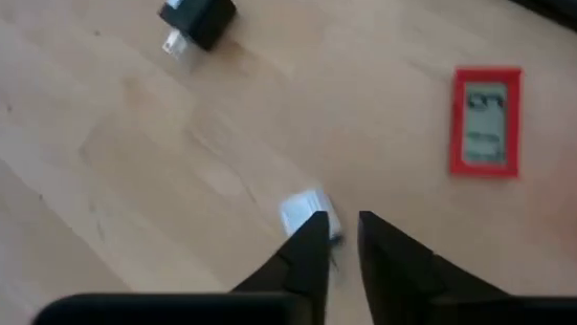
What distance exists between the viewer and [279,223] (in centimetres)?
22.0

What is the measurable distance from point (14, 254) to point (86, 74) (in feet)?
0.50

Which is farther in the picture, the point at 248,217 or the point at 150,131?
the point at 150,131

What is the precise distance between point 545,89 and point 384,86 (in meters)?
0.09

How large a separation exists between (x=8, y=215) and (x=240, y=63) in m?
0.23

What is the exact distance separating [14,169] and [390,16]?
31.6 centimetres

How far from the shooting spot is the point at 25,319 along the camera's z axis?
0.27 meters

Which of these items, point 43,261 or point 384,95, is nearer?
point 384,95

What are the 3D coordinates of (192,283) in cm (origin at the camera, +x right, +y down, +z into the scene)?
(-6.5, 8.2, 23.2)

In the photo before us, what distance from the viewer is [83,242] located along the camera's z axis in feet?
0.86

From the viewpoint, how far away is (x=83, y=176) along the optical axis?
0.27 m

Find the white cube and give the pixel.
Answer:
[306,212]

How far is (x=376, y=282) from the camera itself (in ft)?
0.27

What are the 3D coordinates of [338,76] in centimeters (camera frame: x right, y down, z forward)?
(3.3, -5.6, 22.1)

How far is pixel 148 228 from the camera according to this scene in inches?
9.75

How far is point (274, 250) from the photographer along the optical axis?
0.718ft

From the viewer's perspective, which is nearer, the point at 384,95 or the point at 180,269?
the point at 384,95

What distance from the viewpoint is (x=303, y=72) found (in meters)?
0.23
